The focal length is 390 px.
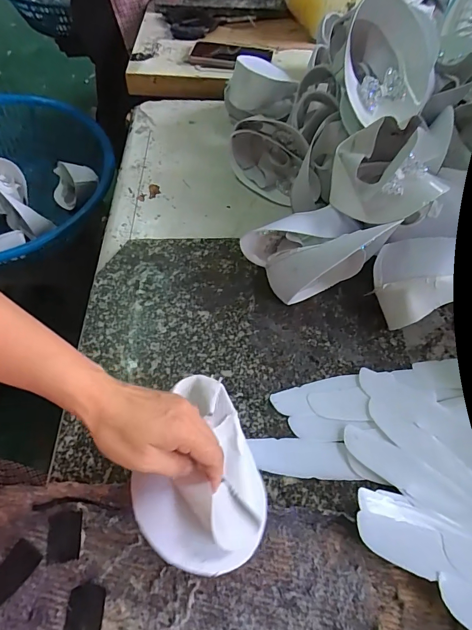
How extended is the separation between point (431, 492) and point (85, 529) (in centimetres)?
31.9

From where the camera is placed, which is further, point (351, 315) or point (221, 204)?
point (221, 204)

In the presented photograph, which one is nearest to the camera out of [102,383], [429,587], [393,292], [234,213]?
[102,383]

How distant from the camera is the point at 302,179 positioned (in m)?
0.582

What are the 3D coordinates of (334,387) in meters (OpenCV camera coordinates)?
(0.108, 0.079, 0.431)

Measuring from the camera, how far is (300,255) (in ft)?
1.475

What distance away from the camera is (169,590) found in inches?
12.85

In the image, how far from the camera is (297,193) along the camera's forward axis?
1.972 ft

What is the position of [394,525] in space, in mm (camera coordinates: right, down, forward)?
(137, 182, 339)

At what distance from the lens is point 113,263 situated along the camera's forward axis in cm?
51.9

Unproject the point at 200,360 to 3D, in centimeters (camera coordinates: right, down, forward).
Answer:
(-4.0, 5.2, 44.9)

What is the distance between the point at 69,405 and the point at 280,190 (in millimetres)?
486

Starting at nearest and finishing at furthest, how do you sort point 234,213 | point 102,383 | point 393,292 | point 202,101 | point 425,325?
point 102,383 → point 393,292 → point 425,325 → point 234,213 → point 202,101

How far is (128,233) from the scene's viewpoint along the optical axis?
0.581m

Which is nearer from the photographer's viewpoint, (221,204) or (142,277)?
(142,277)

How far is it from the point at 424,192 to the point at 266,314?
0.223 metres

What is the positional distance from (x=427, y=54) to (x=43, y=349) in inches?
21.86

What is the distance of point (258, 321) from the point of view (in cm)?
47.7

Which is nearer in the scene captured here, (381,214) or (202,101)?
(381,214)

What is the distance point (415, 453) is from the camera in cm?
39.0

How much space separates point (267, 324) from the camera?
0.474 meters

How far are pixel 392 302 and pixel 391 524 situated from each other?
0.739ft

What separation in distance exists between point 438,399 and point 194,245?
0.353 metres
